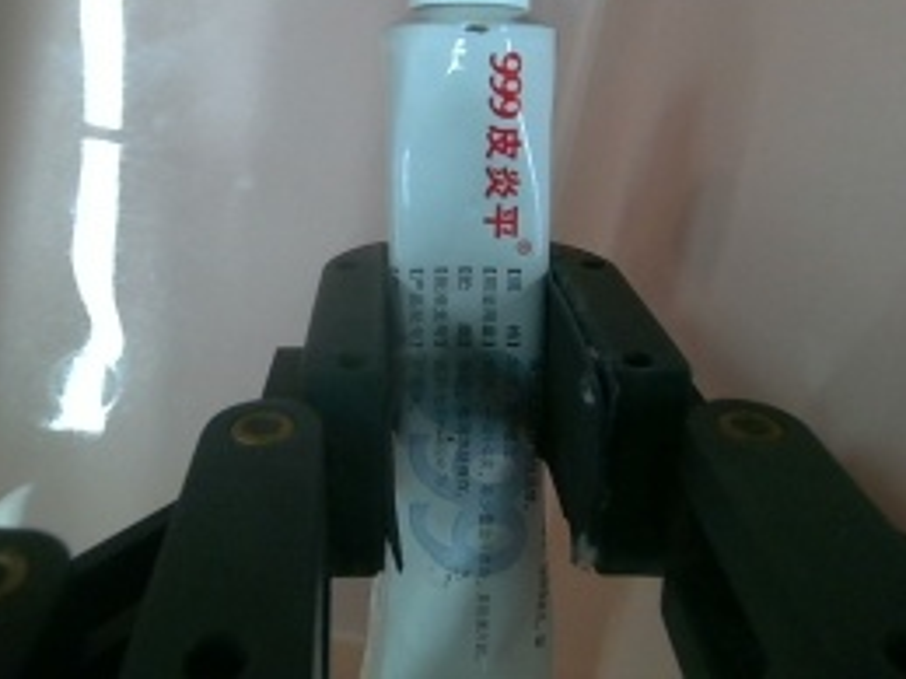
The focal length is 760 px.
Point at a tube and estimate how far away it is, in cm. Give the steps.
Location: (459, 607)
Edges: (395, 271), (542, 271)
Size in pixels = 542 - 395 = 147 px
Physical size ~ 1.8 cm
Distance from the camera = focal length * physical size / size in pixels = 760 * 1.8 / 147 = 9.3 cm
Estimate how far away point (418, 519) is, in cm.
9.3
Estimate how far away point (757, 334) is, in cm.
10.7
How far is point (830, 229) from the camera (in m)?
0.095
